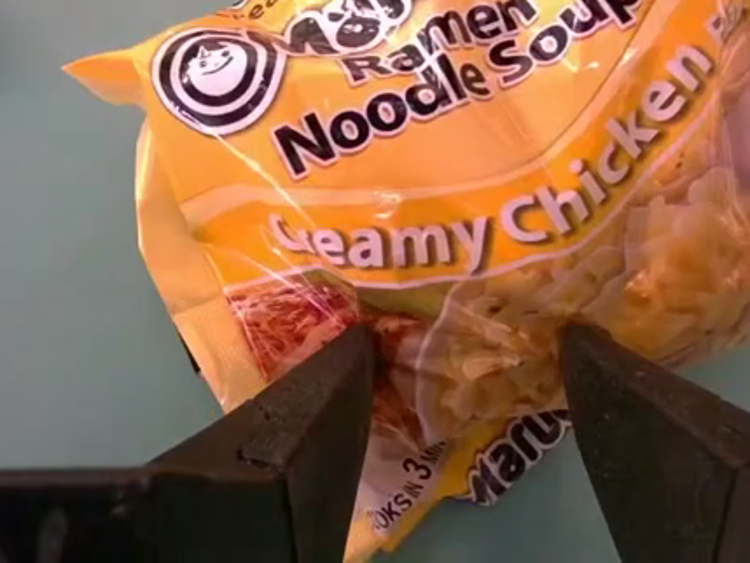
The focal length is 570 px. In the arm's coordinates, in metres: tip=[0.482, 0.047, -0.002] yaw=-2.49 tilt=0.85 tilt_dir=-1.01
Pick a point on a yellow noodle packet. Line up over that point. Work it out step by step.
Yellow noodle packet: at (500, 196)
Spot straight below the gripper: (469, 352)
Error right in the picture: about 0.000 m
Error up in the picture: about 0.014 m
Picture right, in the arm's axes = (cos(yaw), sin(yaw)) = (cos(-2.49), sin(-2.49)) = (-0.795, -0.606)
Picture up, in the arm's axes = (-sin(yaw), cos(yaw)) = (0.606, -0.795)
Move = error right * picture right + error up * picture up = 0.000 * (-0.795, -0.606) + 0.014 * (0.606, -0.795) = (0.008, -0.011) m
Goal = tip + move = (0.482, 0.047) + (0.008, -0.011) = (0.490, 0.036) m
Length of the move = sqrt(0.008^2 + (-0.011)^2) = 0.014 m
Already lined up (within 0.02 m)? 0.014 < 0.02, so yes
